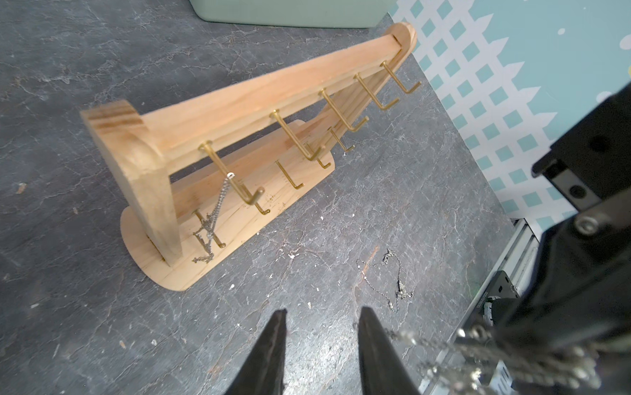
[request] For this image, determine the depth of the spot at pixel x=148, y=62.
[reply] approx. 282 mm
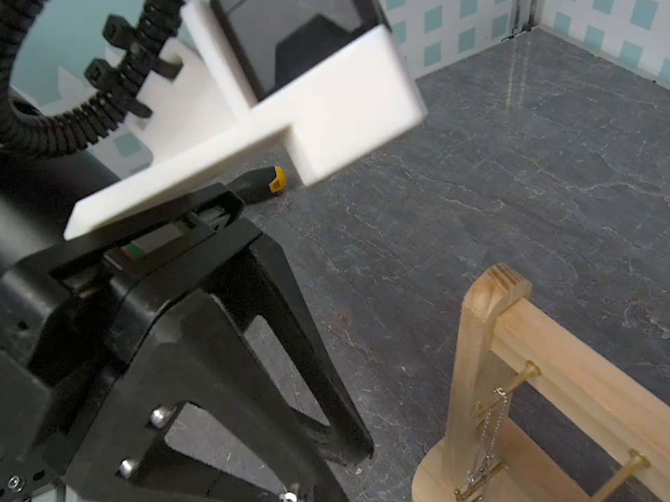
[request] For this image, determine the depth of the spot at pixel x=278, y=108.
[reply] approx. 104 mm
